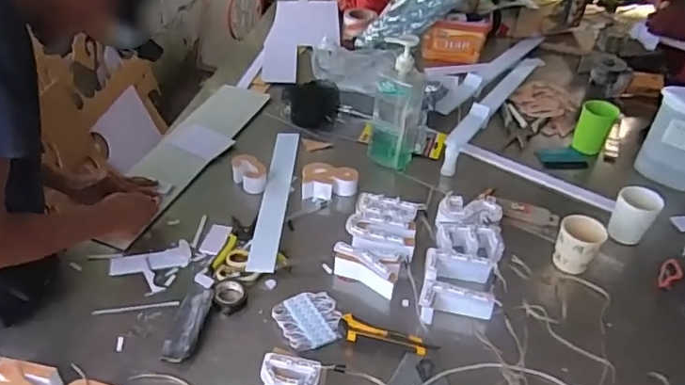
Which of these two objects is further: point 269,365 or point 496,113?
point 496,113

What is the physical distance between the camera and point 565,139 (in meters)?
1.534

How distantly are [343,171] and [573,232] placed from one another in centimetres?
45.0

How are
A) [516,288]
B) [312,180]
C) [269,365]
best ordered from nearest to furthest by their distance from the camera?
[269,365] < [516,288] < [312,180]

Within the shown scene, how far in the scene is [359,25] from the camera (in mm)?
1905

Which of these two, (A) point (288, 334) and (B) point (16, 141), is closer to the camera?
(B) point (16, 141)

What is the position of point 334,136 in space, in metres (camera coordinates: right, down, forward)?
(-0.022, -0.134, 1.402)

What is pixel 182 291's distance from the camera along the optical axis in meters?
0.963

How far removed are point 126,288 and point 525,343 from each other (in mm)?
668

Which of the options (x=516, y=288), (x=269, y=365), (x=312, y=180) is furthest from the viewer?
(x=312, y=180)

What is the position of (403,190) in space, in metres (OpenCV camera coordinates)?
(0.132, -0.003, 1.286)

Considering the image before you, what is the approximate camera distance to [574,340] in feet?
3.102

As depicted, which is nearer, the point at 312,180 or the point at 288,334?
the point at 288,334

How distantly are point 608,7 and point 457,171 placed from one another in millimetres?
1324

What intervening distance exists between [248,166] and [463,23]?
2.847 ft

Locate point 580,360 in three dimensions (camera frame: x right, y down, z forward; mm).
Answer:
(363, 258, 906)

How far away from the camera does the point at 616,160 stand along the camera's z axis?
1.457 m

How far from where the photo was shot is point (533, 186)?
1253mm

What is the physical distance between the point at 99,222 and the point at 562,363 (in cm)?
81.3

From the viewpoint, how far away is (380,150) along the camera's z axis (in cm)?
129.2

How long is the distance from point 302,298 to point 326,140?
0.523 m

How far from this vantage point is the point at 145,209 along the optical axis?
1.064 metres

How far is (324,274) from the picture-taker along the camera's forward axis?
3.362ft
